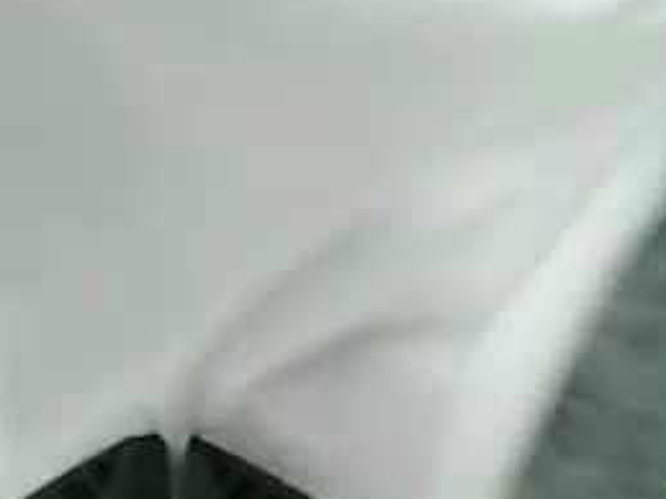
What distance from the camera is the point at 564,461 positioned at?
0.168m

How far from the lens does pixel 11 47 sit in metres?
0.153

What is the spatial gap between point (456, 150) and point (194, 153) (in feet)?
0.113

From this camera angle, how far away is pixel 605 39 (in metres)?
0.149

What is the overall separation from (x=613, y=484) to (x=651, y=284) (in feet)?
0.096

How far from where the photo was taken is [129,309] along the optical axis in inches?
6.14

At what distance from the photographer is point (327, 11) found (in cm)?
15.1

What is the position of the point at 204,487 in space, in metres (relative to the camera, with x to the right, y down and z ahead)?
(-0.014, 0.026, 0.126)

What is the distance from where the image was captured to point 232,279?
0.506 ft

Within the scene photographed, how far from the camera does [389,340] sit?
0.512ft

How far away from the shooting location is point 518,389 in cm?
15.8

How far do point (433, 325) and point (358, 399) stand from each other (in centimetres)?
1.4

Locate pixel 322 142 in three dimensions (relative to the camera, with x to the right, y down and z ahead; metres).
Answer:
(-0.001, -0.014, 0.152)

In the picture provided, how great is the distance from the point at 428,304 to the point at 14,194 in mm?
58

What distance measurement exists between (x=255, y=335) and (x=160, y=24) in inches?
1.70

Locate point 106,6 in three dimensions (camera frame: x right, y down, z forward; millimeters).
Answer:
(-30, -32, 152)

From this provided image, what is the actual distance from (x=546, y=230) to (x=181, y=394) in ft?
0.175

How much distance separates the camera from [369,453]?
0.158 meters
